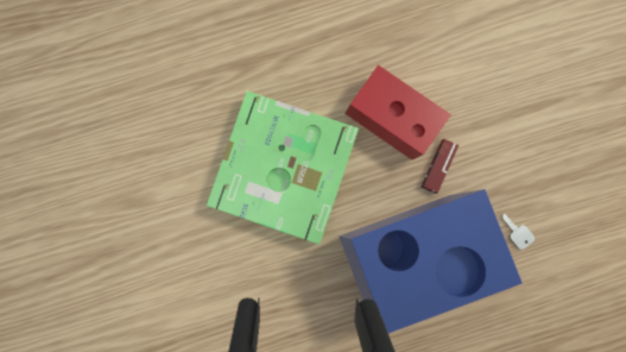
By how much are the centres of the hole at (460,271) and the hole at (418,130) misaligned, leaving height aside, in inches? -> 5.5
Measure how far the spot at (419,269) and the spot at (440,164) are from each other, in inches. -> 5.1
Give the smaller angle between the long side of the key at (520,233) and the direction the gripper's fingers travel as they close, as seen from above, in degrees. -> 51
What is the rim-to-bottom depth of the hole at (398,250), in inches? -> 1.7
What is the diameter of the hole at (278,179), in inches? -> 1.0
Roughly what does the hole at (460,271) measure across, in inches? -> 1.8
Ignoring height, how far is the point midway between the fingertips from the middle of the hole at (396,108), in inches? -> 7.5
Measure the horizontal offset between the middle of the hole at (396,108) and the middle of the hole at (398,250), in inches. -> 5.6
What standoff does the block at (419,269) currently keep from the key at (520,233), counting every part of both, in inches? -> 1.7
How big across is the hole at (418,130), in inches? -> 0.6
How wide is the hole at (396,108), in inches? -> 0.7
